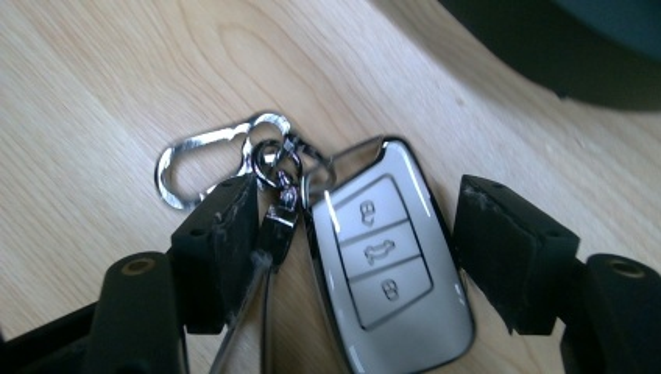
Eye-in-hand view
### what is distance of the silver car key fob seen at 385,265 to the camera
94 mm

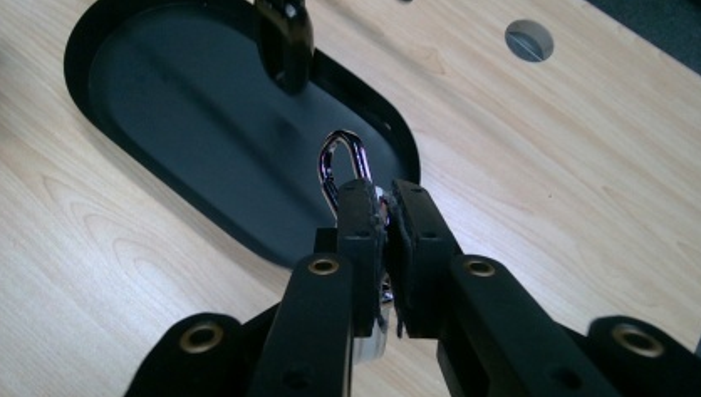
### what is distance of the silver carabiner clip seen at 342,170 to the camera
294 mm

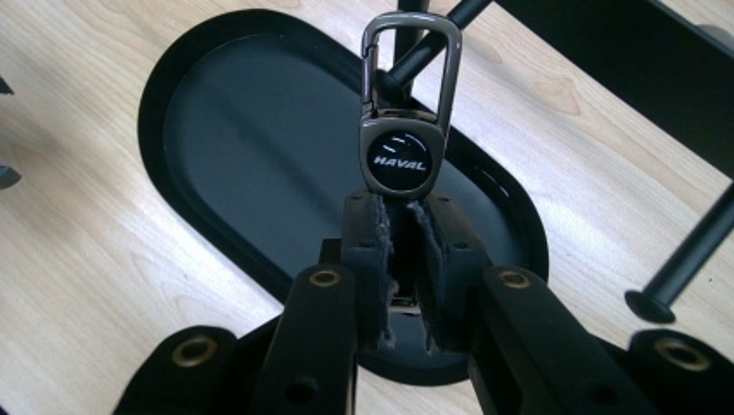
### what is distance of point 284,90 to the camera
272 mm

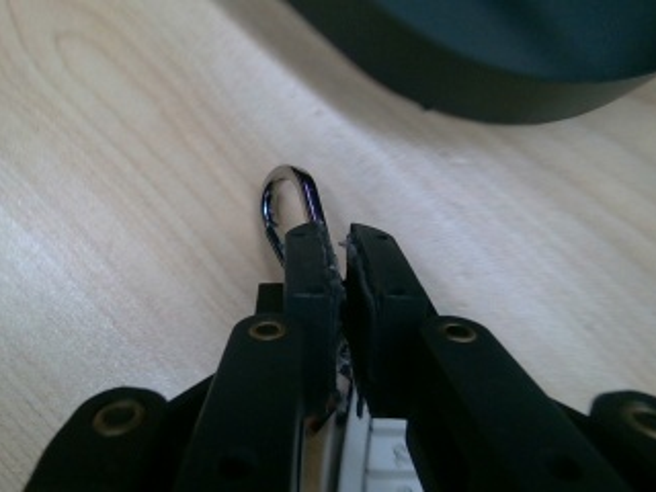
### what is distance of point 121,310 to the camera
120 mm

